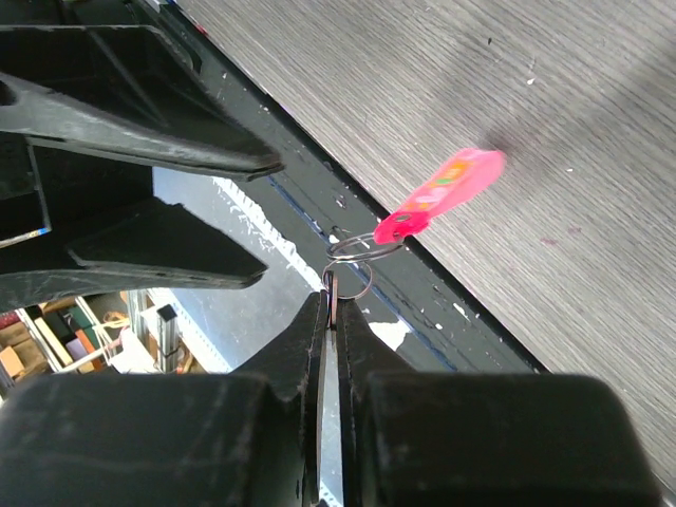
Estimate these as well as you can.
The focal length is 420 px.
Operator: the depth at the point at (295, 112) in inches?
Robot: 12.9
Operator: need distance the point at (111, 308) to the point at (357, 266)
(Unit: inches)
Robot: 141.8
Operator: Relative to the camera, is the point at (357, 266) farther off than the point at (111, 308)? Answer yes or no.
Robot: no
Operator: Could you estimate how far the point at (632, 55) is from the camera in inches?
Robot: 6.9
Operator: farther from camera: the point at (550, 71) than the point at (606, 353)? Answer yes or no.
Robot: no
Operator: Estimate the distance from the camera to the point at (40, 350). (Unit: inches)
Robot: 119.7
